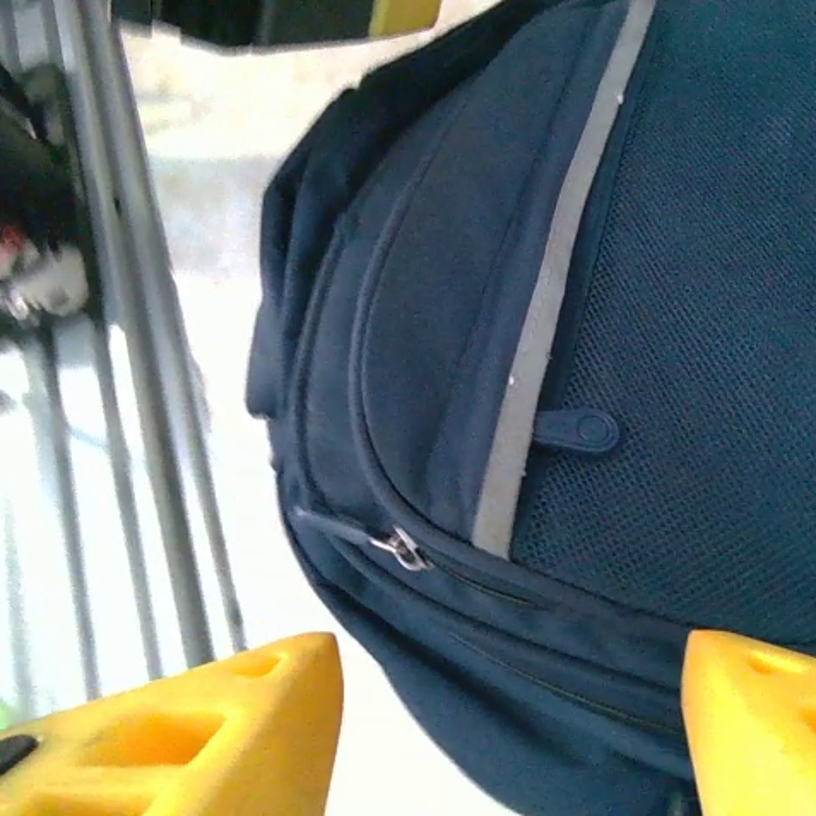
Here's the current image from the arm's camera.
L/R of the backpack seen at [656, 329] w.r.t. gripper: right
the zipper teeth seen at [596, 705] from gripper fingertips: 4 in
approach-axis distance from the gripper tips to the backpack: 5 in
